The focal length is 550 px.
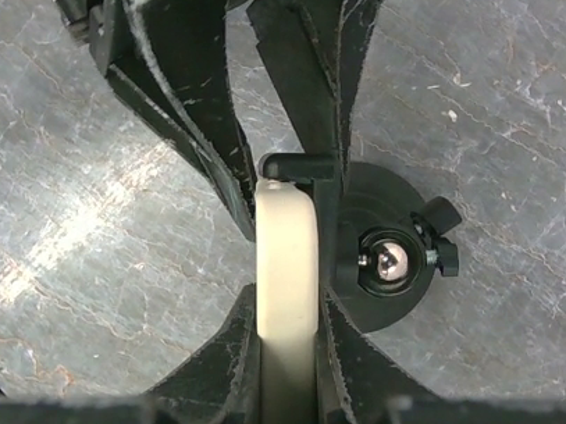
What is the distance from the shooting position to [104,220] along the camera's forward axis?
367 mm

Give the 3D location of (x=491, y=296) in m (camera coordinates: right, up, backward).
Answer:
(0.140, -0.057, -0.360)

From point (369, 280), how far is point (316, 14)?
89 mm

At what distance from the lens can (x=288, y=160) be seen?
0.172 m

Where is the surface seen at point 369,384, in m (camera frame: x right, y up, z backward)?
(0.013, -0.026, -0.082)

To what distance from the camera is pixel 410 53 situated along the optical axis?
1.206 ft

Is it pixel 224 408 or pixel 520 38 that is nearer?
pixel 224 408

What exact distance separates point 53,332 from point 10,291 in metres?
0.040

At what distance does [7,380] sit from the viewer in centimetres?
36.4

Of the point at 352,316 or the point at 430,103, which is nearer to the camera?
the point at 352,316

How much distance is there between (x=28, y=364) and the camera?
0.364 meters

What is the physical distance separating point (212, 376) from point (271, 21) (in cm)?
13.8

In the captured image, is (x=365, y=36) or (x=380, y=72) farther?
(x=380, y=72)

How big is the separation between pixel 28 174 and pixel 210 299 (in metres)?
0.149

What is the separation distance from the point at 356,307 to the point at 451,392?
91 mm

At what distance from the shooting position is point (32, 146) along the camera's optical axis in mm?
370

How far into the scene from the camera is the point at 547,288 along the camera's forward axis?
359 millimetres

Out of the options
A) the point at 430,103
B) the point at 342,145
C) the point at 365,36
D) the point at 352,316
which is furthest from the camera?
the point at 430,103

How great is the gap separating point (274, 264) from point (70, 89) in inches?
12.48

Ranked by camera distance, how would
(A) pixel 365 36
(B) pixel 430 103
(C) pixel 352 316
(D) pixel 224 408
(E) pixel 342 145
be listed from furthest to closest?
(B) pixel 430 103 > (C) pixel 352 316 > (E) pixel 342 145 > (A) pixel 365 36 > (D) pixel 224 408

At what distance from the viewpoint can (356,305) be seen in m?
0.343

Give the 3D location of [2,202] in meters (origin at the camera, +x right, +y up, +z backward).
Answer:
(-0.188, 0.006, -0.369)

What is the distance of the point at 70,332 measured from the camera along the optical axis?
364 mm
